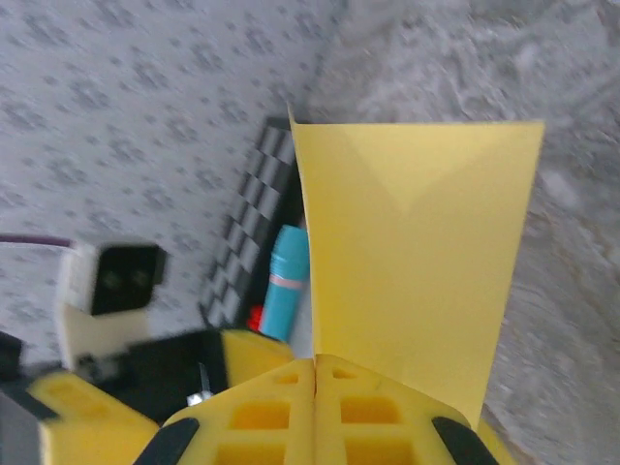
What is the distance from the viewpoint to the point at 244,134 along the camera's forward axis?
24.65 inches

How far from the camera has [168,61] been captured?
1.797 ft

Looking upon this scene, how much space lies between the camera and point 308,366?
8.4cm

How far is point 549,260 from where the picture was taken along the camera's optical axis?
22.7 centimetres

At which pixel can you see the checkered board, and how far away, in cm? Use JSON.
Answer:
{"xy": [247, 232], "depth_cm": 56.1}

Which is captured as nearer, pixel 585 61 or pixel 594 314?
pixel 594 314

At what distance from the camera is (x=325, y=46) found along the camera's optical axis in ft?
2.070

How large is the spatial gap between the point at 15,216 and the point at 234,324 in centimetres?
35.1

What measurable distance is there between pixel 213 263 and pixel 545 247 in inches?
21.36

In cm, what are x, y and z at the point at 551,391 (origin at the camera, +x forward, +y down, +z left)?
(20.8, 8.9, -13.4)

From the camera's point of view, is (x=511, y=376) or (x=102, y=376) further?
(x=511, y=376)

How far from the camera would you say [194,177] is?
0.617 metres

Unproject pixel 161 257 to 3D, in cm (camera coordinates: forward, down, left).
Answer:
(22.9, 1.5, 9.1)

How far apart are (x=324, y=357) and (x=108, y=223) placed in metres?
0.593

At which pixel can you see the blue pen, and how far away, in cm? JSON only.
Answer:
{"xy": [287, 281], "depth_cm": 44.5}

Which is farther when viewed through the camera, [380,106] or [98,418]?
[380,106]

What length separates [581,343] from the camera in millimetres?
202

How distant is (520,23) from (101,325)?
1.186ft

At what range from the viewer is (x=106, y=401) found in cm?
14.9
